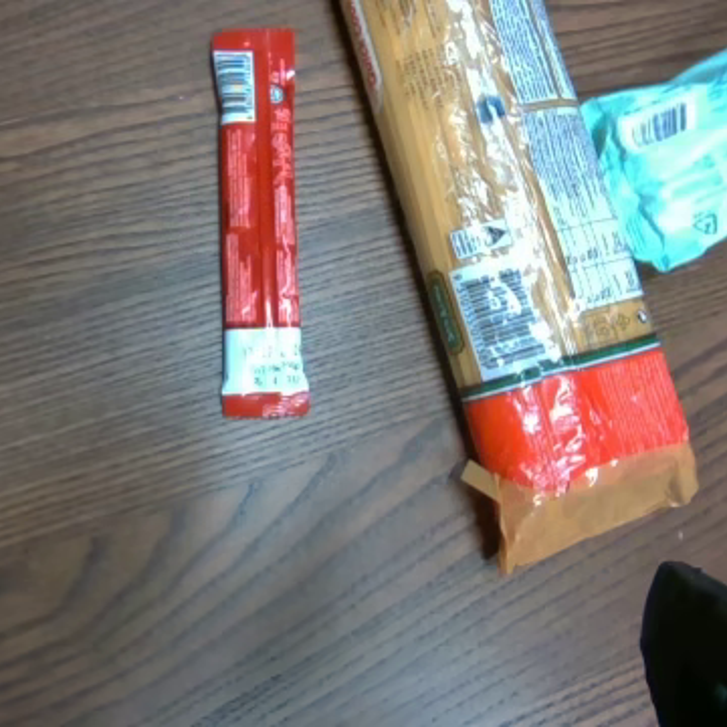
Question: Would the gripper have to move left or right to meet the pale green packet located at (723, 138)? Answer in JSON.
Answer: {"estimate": "right"}

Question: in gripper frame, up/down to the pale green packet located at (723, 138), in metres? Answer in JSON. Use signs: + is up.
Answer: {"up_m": 0.038}

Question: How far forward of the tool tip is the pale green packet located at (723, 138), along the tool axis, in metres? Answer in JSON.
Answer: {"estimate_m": 0.213}

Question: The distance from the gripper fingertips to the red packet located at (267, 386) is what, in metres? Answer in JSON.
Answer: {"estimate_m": 0.157}

